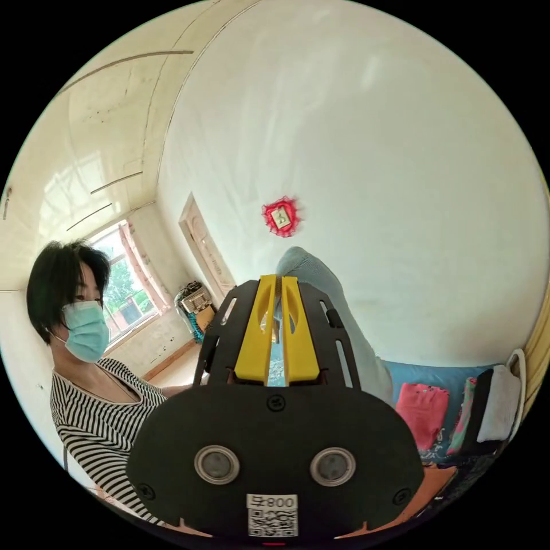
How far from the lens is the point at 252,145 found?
82.4 centimetres

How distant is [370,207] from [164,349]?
4.766 metres

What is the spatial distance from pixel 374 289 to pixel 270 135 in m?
1.066

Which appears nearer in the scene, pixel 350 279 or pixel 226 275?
pixel 350 279

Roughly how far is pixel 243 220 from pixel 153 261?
3248 mm

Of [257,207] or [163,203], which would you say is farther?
[163,203]

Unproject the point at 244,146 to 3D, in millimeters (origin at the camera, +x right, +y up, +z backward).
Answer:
(-226, 904, -859)

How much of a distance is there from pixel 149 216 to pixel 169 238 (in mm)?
787

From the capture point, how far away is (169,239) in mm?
3332

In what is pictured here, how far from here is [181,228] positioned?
2549 mm

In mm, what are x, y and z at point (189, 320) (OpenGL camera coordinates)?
(-1968, -900, -3190)

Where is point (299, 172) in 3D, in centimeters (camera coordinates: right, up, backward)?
(11.6, 57.4, -74.5)

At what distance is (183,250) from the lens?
307.6cm

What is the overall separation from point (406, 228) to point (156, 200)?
4.490m

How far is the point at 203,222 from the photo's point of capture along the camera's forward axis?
2003mm

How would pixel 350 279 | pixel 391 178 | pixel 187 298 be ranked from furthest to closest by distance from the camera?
pixel 187 298 > pixel 350 279 > pixel 391 178

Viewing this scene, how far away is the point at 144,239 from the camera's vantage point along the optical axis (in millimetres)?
2936

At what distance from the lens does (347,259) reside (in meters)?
0.828

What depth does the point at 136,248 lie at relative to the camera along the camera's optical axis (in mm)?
2809

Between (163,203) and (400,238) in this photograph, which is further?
(163,203)

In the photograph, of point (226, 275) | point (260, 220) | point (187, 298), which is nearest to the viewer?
point (260, 220)

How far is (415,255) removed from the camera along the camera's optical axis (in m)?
0.563

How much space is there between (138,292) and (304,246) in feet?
13.608
